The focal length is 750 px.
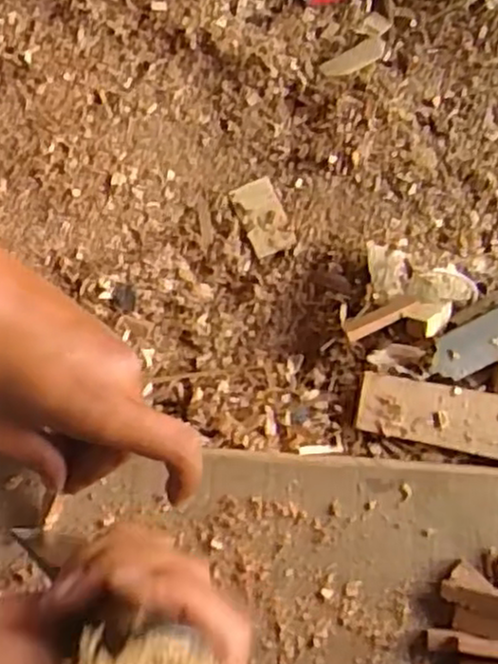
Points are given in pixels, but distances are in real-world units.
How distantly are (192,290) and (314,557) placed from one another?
0.570 feet

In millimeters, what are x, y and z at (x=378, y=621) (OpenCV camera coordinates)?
(69, 153, 405)

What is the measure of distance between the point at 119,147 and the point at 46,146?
0.149 feet

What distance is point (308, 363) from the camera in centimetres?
45.6

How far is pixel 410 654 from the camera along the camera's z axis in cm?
40.4

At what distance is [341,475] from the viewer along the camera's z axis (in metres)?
0.41

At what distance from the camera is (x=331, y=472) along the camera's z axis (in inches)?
16.18

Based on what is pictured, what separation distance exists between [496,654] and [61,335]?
0.27 metres

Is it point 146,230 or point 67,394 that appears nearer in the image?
point 67,394

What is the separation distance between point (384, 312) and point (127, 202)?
0.17 meters

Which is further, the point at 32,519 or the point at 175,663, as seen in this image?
the point at 32,519

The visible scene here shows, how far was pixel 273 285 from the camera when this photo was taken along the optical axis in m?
0.47

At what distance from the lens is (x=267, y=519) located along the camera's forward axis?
40.7cm

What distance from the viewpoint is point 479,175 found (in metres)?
0.48

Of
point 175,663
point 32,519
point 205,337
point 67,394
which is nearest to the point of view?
point 175,663

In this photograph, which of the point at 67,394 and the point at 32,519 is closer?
the point at 67,394

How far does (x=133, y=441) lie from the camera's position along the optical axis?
1.040 feet

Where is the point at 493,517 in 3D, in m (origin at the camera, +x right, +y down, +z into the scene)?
(0.133, 0.101, 0.413)

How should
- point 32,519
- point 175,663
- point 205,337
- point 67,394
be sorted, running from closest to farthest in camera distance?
point 175,663
point 67,394
point 32,519
point 205,337

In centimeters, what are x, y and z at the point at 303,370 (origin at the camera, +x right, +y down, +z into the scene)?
(3.3, 2.3, 45.3)

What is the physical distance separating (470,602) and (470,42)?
1.150 ft

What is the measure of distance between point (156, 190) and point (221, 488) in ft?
0.64

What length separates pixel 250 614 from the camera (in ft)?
1.31
